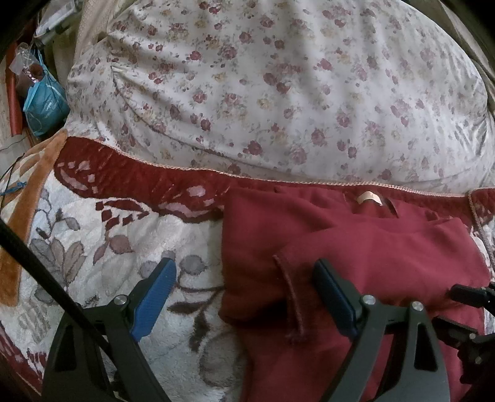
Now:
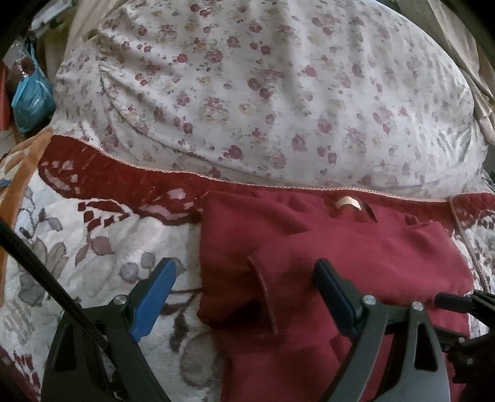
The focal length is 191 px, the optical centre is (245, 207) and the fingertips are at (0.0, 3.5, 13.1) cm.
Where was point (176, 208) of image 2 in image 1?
[196, 205]
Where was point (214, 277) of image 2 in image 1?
[237, 275]
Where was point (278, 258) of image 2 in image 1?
[304, 256]
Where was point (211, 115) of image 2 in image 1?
[229, 111]
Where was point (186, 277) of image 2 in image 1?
[208, 275]
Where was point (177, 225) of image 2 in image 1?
[197, 223]
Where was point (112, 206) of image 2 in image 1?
[130, 204]
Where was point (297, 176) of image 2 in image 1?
[318, 171]
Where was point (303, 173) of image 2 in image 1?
[324, 167]
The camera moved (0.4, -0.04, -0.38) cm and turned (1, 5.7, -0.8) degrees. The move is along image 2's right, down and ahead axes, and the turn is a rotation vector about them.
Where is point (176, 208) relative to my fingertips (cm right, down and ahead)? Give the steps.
In image 1: (196, 205)
Lens distortion: small
With the camera's turn undone = (196, 205) rotated by (-1, -5.7, 0.8) degrees = (175, 207)
Shift in x = 175 - 176 = -1 px, too small to triangulate
Estimated depth: about 25.6 cm
Right of the camera: about -9.6 cm
Down from the camera: about 0.2 cm
Offset = (right, down, depth) - fingertips = (-9.6, 0.2, 25.6) - (0.0, 3.5, 13.1) = (-9.6, -3.3, 12.5) cm
Between the fingers? no
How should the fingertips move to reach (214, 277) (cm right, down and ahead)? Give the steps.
In image 1: (237, 275)
Lens distortion: small
With the camera's turn undone = (237, 275) rotated by (-1, -5.7, 0.8) degrees = (217, 279)
Shift in x = 217 - 214 = 3 px, too small to triangulate
Estimated depth: about 14.6 cm
Right of the camera: about -2.5 cm
Down from the camera: about 5.7 cm
Offset = (right, down, depth) - fingertips = (-2.5, 5.7, 14.6) - (0.0, 3.5, 13.1) = (-2.5, 2.2, 1.5) cm
Between the fingers? no
